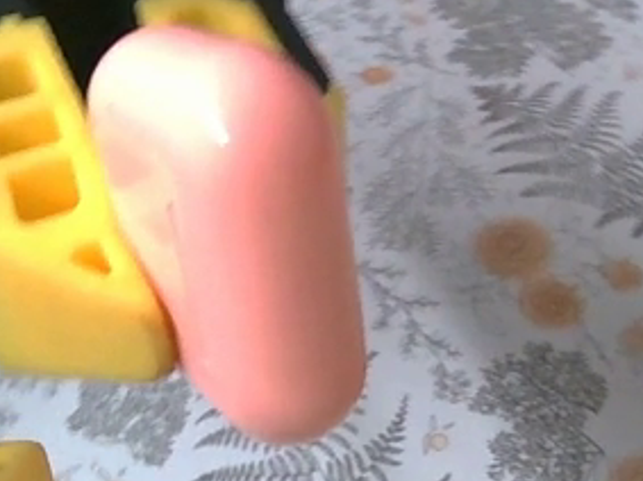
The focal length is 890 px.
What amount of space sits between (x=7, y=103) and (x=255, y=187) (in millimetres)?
62

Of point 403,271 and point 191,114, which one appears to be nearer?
point 191,114

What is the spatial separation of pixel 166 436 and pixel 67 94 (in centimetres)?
29.9

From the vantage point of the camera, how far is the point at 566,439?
38.3cm

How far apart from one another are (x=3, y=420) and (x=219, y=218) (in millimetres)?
378

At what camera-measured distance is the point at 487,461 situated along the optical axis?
38.3 cm

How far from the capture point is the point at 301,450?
1.321ft

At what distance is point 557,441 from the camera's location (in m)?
0.383

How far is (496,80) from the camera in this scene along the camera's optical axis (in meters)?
0.556

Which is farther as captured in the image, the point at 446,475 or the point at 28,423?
the point at 28,423

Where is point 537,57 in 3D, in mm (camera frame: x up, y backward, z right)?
(119, -564, 140)

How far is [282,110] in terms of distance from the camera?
0.101m

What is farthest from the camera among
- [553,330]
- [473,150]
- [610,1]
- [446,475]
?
[610,1]

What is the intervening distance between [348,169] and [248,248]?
42.0 cm

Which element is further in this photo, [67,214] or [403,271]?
[403,271]

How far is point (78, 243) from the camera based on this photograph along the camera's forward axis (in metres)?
0.131

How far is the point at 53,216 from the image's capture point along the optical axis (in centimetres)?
14.0

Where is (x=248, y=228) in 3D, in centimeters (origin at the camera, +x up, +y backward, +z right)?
(0.2, -10.4, -0.8)

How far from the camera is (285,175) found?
102 mm

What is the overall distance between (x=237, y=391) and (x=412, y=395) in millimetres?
302

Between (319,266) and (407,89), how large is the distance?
469 millimetres

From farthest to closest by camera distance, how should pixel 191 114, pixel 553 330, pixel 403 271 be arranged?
pixel 403 271
pixel 553 330
pixel 191 114

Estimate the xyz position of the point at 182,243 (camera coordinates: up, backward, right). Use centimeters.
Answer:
(0.0, -11.2, -1.7)
